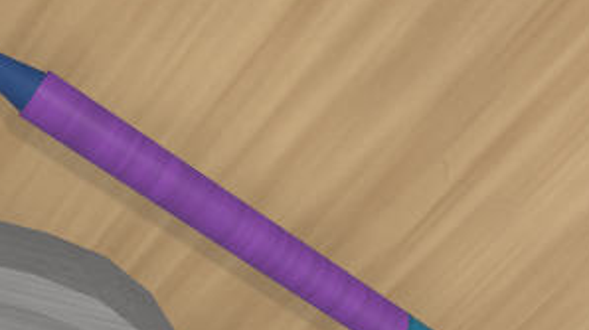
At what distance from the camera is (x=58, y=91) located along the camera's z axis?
12.2 centimetres

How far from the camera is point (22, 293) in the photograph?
125mm

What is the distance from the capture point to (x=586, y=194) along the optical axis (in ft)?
0.514

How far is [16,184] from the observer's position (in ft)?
0.445

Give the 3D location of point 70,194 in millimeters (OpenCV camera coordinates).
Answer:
(-43, 6, 138)

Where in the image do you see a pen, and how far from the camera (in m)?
(202, 204), 0.133 m

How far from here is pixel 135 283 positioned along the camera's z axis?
144 millimetres

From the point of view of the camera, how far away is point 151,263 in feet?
0.482

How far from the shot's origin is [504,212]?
0.155 m

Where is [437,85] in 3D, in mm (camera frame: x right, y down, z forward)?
(26, -15, 142)

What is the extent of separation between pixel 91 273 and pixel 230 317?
34 mm

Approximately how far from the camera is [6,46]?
12.6 centimetres
